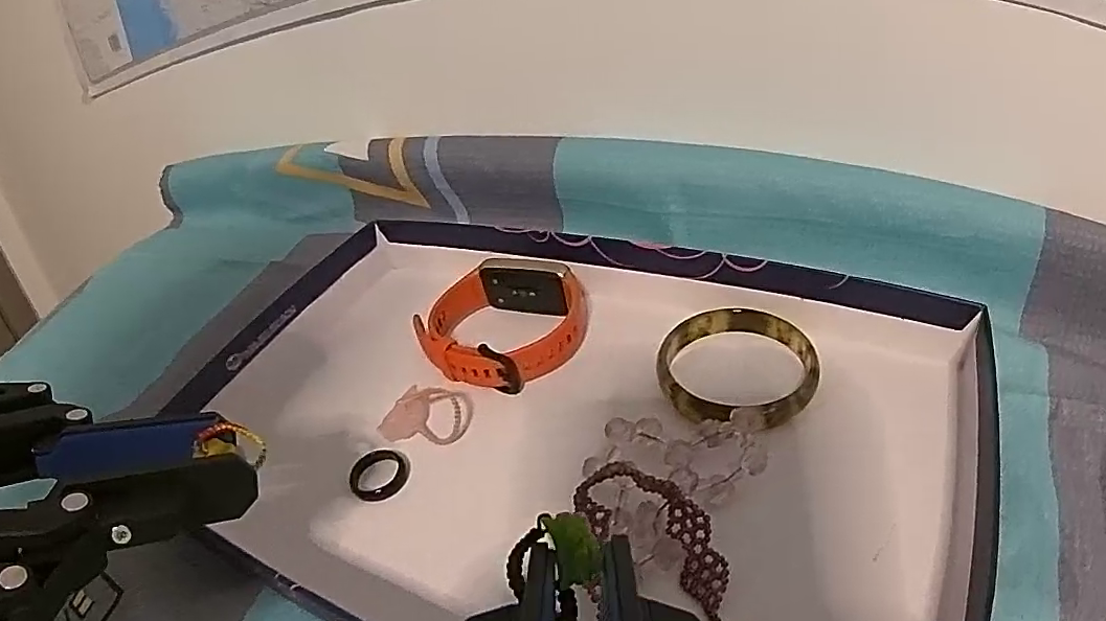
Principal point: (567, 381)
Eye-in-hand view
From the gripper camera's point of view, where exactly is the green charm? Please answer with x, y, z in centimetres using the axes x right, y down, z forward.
0.1, 2.7, 12.0

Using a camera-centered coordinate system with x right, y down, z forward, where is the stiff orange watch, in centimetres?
-2.6, -5.1, 28.0

